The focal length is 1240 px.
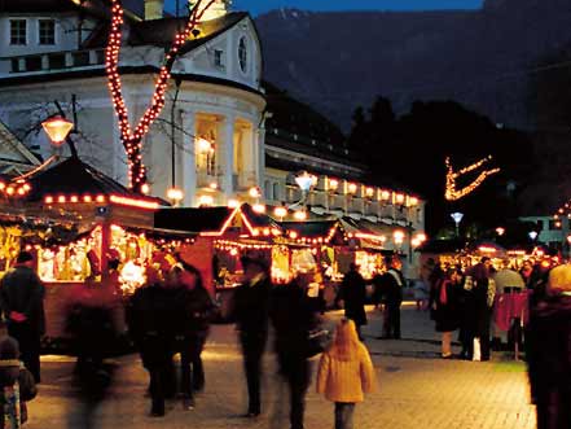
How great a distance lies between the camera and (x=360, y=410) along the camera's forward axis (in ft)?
45.8

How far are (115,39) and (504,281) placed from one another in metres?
15.8

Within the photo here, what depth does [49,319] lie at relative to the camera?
21612 mm

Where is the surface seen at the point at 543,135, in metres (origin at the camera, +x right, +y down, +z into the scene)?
(10.67, -3.30, 52.51)

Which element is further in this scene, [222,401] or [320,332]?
[222,401]

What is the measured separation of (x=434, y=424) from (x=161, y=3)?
56.2m

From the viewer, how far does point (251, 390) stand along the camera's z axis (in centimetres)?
1310

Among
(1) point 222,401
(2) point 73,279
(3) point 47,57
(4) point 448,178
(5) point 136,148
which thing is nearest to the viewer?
(1) point 222,401

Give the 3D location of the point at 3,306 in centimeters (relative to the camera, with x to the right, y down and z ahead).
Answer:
(-291, 95, 1267)

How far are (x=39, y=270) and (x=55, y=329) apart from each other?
1182 millimetres

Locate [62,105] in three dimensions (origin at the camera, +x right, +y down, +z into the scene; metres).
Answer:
(-9.01, -4.40, 49.68)

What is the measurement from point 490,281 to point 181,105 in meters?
31.7

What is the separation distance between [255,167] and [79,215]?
120 ft

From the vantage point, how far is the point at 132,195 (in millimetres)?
24001

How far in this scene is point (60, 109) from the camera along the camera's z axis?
46.3 meters

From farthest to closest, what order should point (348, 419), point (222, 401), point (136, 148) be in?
point (136, 148)
point (222, 401)
point (348, 419)

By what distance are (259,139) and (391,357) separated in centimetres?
3719

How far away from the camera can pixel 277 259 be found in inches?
1638

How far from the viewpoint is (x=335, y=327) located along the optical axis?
478 inches

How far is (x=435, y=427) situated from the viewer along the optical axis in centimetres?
1267

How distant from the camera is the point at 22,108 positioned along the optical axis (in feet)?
165

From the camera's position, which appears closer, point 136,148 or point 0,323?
point 0,323

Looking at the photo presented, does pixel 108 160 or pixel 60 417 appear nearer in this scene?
pixel 60 417
